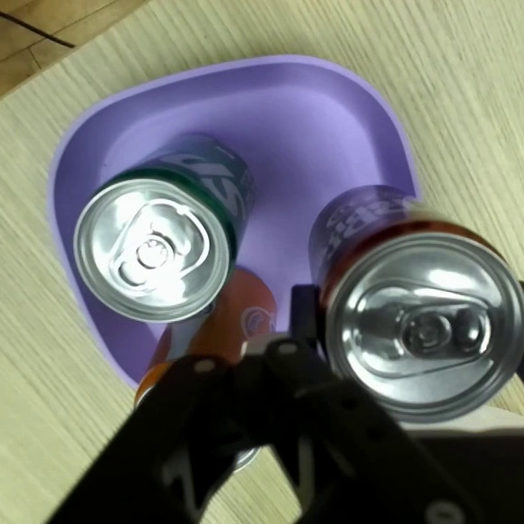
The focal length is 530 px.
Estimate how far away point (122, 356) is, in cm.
29.4
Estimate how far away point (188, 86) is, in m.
0.26
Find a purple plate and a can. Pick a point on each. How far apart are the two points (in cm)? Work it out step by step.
Purple plate: pixel (289, 108), depth: about 27.4 cm
Can: pixel (159, 228), depth: about 18.1 cm
Offset across the image: about 7.9 cm
Depth offset = 27.4 - 18.1 = 9.3 cm
Total distance = sqrt(offset across the image^2 + depth offset^2) = sqrt(7.9^2 + 9.3^2) = 12.2 cm
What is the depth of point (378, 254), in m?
0.14
